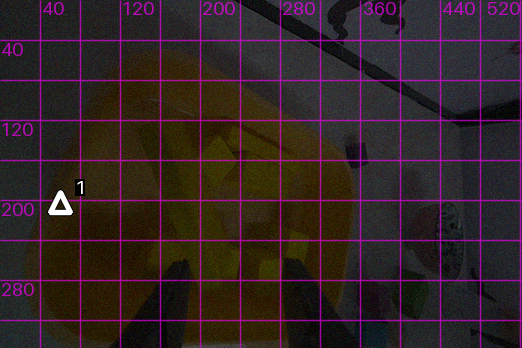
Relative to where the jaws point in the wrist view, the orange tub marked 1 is 1.2 cm up.
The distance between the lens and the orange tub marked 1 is 11.4 cm.
